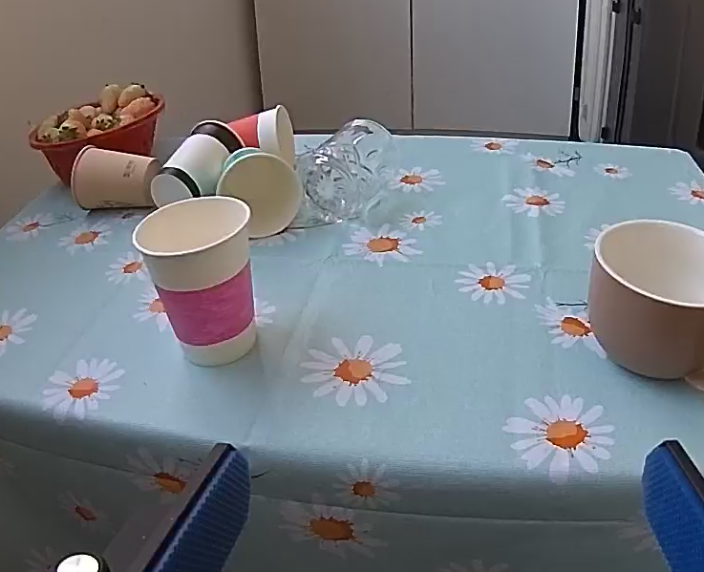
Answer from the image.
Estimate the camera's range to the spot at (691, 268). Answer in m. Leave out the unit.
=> 0.33
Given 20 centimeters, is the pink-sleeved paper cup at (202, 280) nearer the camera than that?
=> no
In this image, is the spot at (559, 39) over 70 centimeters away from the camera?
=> yes
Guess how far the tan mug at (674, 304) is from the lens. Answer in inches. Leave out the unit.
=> 11
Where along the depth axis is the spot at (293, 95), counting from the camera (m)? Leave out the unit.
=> 1.87
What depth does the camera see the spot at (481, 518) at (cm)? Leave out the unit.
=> 30
